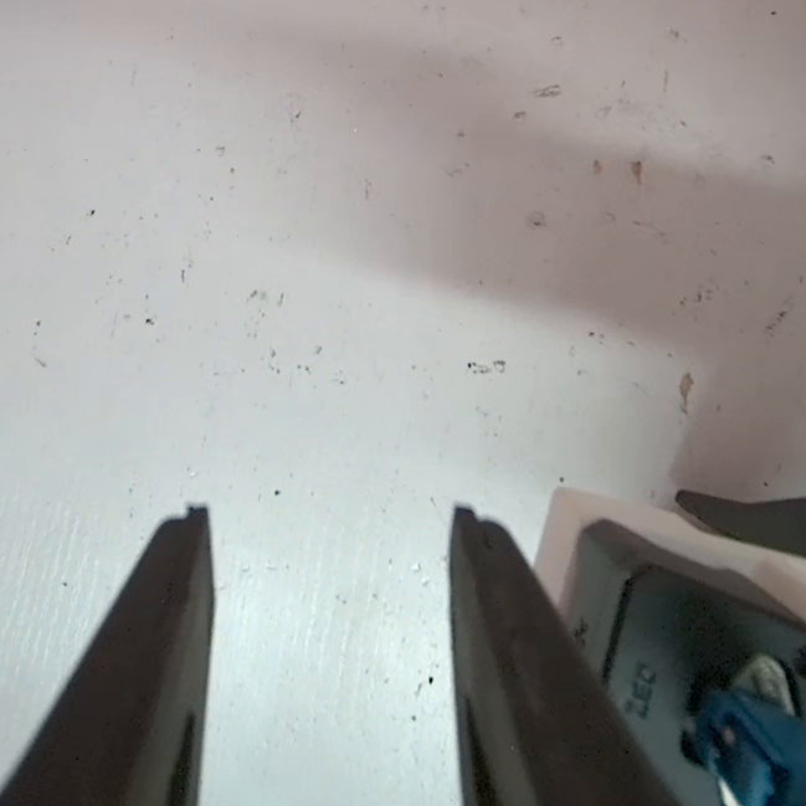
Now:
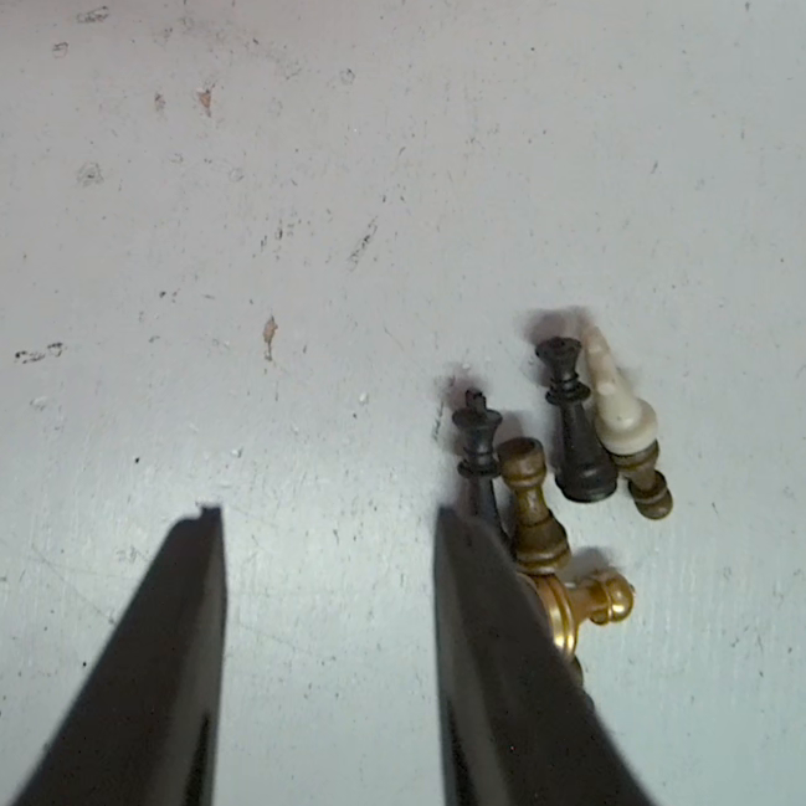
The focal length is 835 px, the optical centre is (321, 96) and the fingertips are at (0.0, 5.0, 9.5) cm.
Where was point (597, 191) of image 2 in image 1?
out of view
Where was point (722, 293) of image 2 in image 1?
out of view
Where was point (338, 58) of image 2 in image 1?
[759, 145]
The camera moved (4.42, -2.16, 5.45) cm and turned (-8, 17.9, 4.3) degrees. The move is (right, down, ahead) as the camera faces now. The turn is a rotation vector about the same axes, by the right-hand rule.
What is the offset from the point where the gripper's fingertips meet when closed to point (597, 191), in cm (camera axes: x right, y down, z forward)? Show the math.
Same point in image 1: out of view, so can't triangulate
Estimated depth ≈ 25.4 cm
Right of the camera ≈ 8.4 cm
Down from the camera ≈ 2.7 cm
From the fingertips = (right, down, depth) - fingertips = (8.4, 2.7, 25.4) - (0.0, 5.0, 9.5) = (8.4, -2.3, 15.9) cm
Between the fingers? no
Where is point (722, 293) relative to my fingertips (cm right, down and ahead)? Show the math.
Same point in image 1: out of view, so can't triangulate
Estimated depth ≈ 26.6 cm
Right of the camera ≈ 12.8 cm
Down from the camera ≈ 5.9 cm
From the fingertips = (right, down, depth) - fingertips = (12.8, 5.9, 26.6) - (0.0, 5.0, 9.5) = (12.8, 0.9, 17.1) cm
Between the fingers? no
